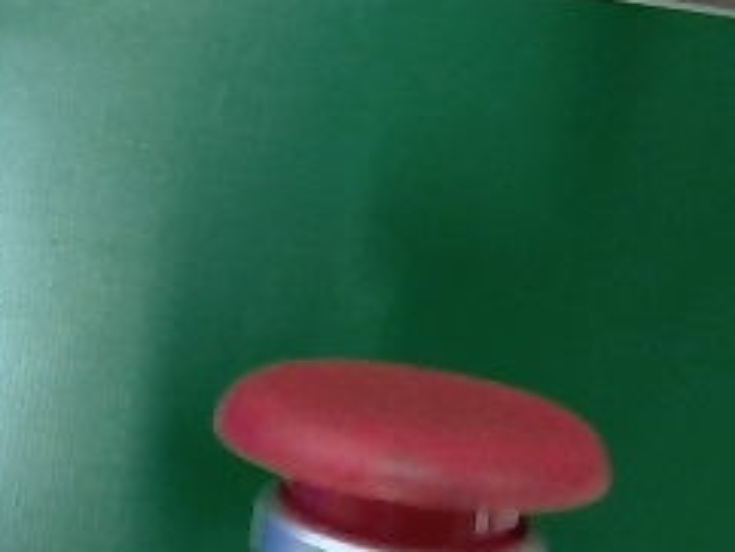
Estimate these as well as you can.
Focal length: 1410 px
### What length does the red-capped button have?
0.041 m

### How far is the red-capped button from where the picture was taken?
0.141 m

